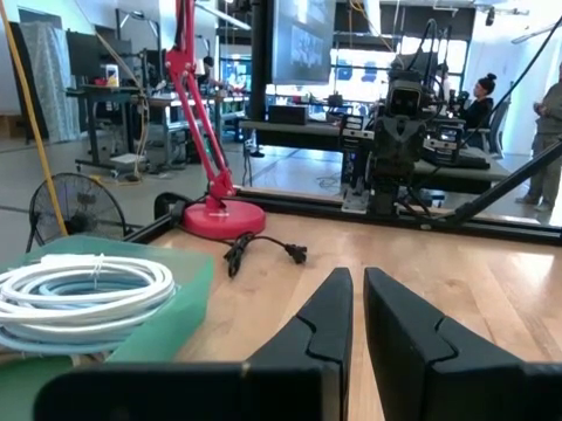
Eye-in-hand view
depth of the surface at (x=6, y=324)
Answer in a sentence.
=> In this image, the depth of the surface at (x=6, y=324) is roughly 0.292 meters.
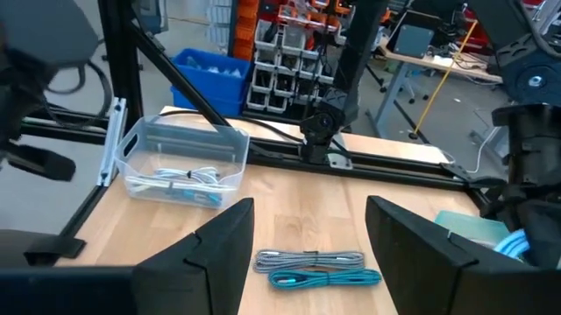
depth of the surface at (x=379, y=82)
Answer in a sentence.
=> In this image, the depth of the surface at (x=379, y=82) is roughly 3.610 meters.
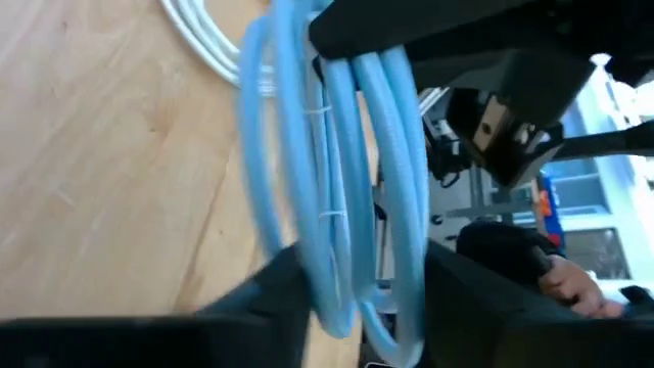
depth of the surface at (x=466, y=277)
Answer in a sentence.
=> In this image, the depth of the surface at (x=466, y=277) is roughly 0.074 meters.
